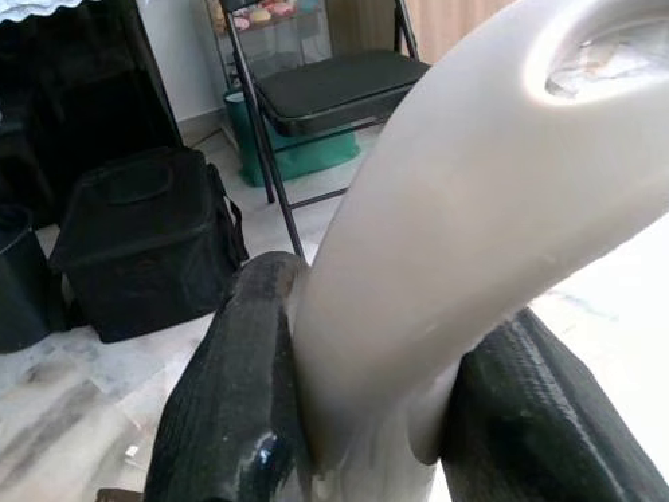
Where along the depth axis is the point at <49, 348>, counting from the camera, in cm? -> Approximately 124.7 cm
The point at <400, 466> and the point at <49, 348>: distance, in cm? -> Approximately 138.0 cm
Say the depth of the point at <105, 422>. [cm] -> Approximately 104.9 cm
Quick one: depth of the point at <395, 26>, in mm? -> Approximately 1365 mm
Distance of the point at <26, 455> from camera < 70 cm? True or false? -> False
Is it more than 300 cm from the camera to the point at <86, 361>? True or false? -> False
